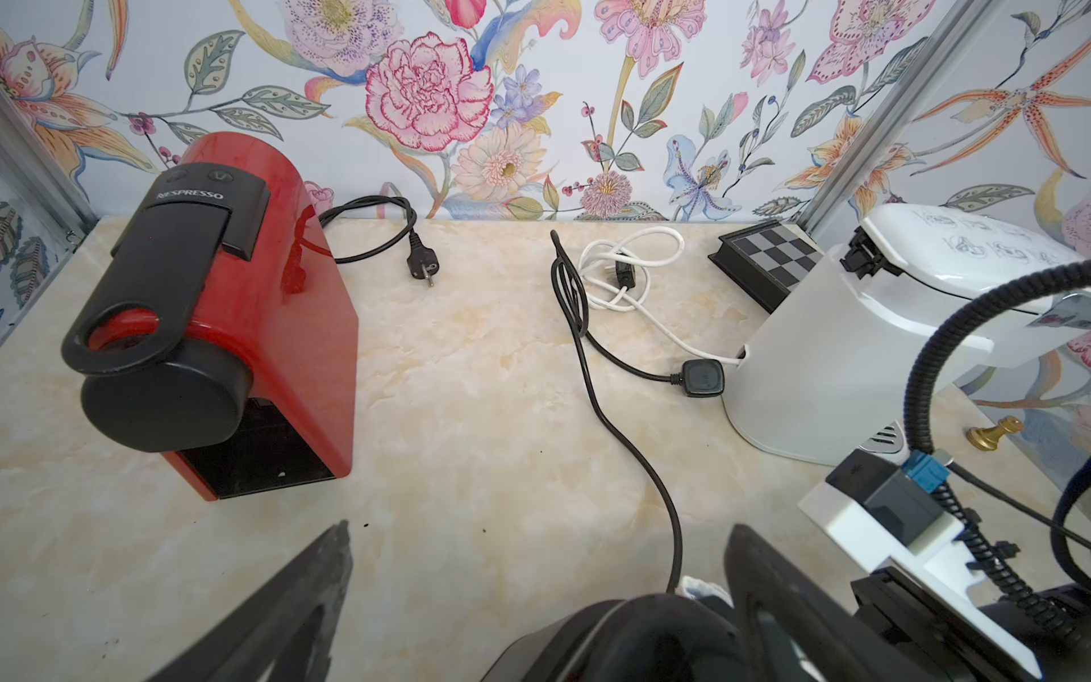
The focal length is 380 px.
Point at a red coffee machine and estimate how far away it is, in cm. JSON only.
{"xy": [210, 344], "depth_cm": 19.1}
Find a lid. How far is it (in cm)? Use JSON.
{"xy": [960, 252], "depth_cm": 27.4}
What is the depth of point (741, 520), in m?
0.368
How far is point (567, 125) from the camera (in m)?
0.558
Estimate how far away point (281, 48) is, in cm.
42.2
